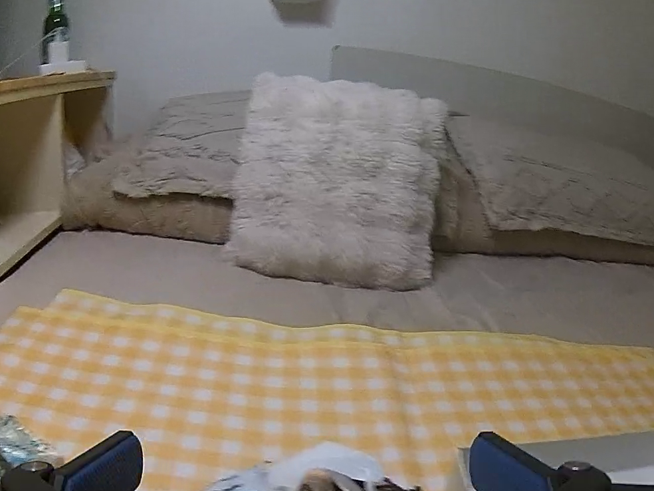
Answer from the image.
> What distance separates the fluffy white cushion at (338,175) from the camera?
Roughly 79.2 cm.
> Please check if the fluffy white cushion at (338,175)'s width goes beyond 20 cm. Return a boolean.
true
